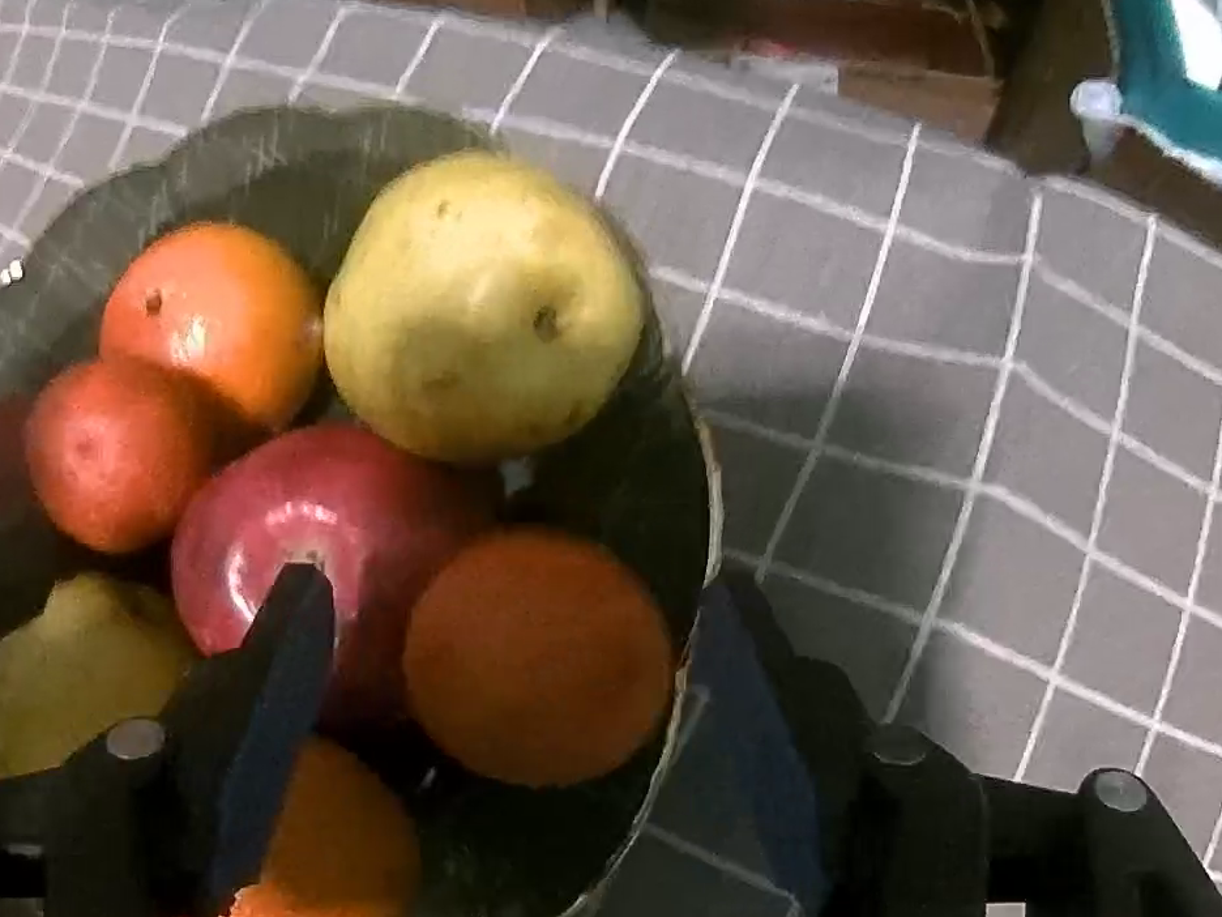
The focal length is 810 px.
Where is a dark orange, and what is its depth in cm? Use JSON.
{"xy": [532, 652], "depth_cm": 12.2}
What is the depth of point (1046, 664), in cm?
14.8
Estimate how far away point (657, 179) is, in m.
0.220
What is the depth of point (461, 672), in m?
0.124
